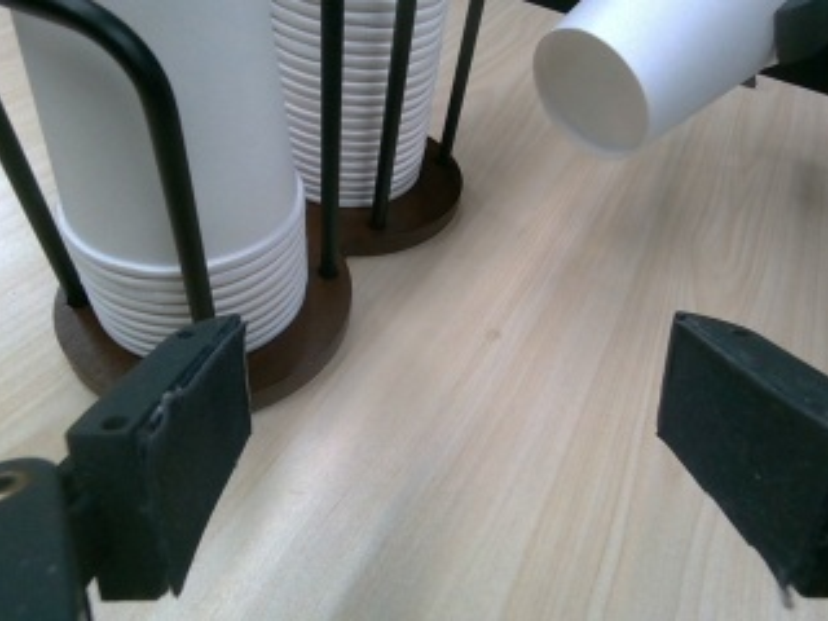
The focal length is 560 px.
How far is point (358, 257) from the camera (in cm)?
25.0
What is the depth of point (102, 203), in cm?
14.7
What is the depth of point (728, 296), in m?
0.27
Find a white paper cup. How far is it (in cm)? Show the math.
Location: (640, 60)
Endpoints: (536, 77), (746, 77)
Span in the image = 746 - 536 = 210 px
Real span: about 7.4 cm
Depth = focal length * real span / span in the image = 560 * 7.4 / 210 = 19.7 cm
